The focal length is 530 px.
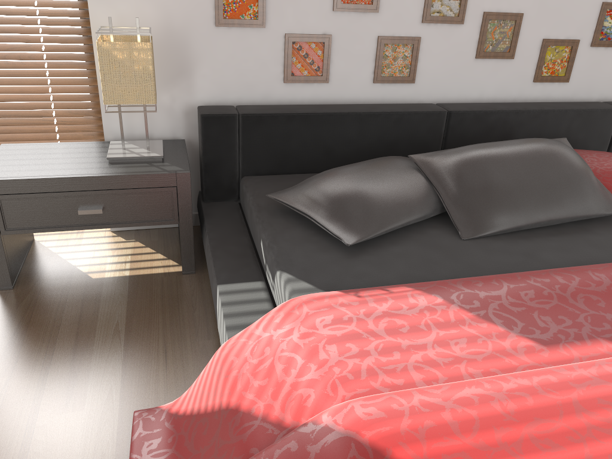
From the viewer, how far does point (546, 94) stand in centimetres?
263

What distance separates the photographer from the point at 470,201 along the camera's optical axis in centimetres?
183

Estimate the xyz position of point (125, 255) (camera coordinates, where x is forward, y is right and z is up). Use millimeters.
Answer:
(2182, -742, -107)

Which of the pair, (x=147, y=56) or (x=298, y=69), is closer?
(x=147, y=56)

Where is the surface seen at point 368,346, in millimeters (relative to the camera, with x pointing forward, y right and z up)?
(1204, 142, -265)

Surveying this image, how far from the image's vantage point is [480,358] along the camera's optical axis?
119 centimetres

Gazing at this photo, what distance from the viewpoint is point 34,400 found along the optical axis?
1.45 m

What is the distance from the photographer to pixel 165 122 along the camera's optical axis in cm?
223

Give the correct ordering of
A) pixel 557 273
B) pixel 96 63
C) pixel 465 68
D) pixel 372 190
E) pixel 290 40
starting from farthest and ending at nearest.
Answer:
pixel 465 68 > pixel 290 40 > pixel 96 63 > pixel 372 190 > pixel 557 273

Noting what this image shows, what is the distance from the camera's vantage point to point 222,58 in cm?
217

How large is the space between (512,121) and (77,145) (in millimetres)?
1886

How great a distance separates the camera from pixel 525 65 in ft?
8.30

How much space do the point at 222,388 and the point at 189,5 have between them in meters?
1.50

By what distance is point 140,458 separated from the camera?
1.28 m

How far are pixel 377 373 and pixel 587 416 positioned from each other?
15.9 inches

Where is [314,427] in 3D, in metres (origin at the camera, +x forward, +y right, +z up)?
(1.00, 0.02, -0.38)

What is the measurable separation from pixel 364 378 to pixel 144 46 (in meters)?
1.35

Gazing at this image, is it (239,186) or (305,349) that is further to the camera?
(239,186)

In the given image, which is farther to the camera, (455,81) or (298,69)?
(455,81)

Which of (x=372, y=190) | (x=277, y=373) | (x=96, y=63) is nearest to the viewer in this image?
(x=277, y=373)

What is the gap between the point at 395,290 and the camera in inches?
55.8

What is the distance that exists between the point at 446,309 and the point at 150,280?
3.83 feet

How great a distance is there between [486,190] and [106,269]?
1457mm
